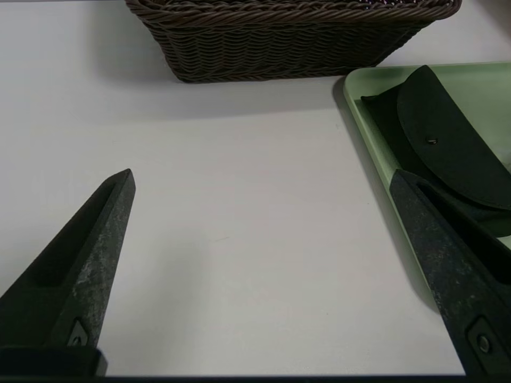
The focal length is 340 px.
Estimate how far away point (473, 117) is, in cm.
35.8
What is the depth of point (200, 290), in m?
0.250
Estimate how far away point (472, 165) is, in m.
0.278
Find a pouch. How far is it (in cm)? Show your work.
Position in the image: (447, 153)
Opposite edges: (392, 88), (506, 235)
Apparent size = √((506 - 392)² + (235 - 88)²) = 186 px
Actual size ≈ 16.2 cm
Distance from the camera = focal length × actual size / apparent size = 340 × 16.2 / 186 = 29.6 cm
